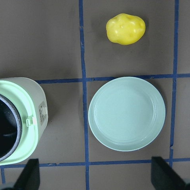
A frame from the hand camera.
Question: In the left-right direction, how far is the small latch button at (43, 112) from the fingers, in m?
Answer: Left: 0.094 m.

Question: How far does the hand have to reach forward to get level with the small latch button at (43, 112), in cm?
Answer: 23.9 cm.

